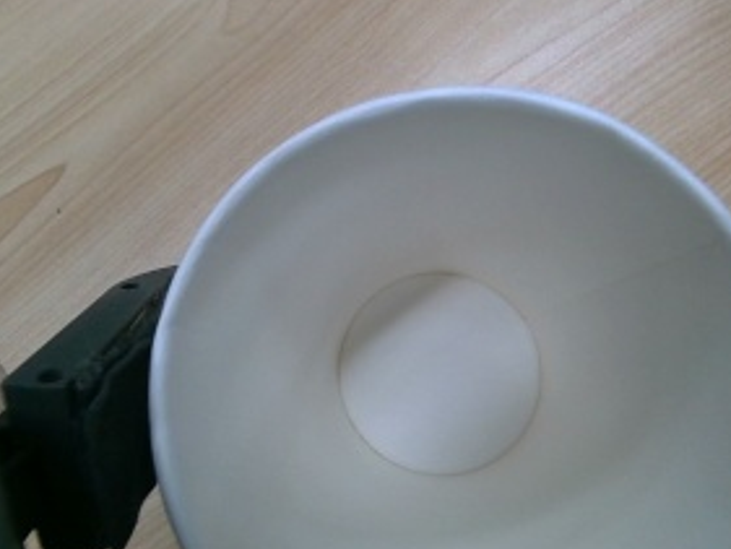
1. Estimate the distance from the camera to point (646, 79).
Around 170 mm
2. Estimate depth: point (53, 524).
Around 67 mm
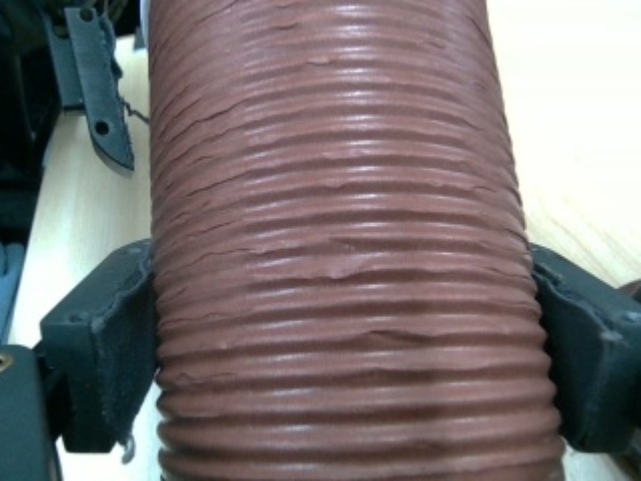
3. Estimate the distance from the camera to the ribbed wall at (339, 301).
Around 57 mm
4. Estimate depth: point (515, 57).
Around 356 mm
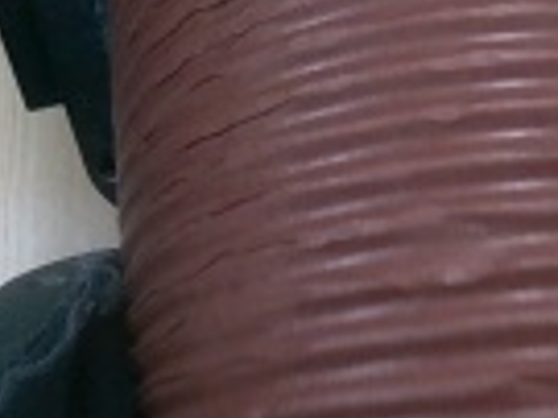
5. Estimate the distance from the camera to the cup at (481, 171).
Around 58 mm
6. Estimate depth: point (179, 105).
Around 84 mm
